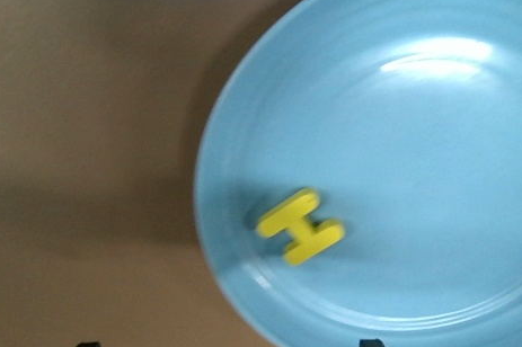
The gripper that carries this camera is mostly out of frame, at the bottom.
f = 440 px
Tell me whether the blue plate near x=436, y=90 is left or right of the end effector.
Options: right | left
right

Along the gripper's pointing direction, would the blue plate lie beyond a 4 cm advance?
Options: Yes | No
No

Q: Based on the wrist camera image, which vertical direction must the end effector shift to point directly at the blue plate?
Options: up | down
up

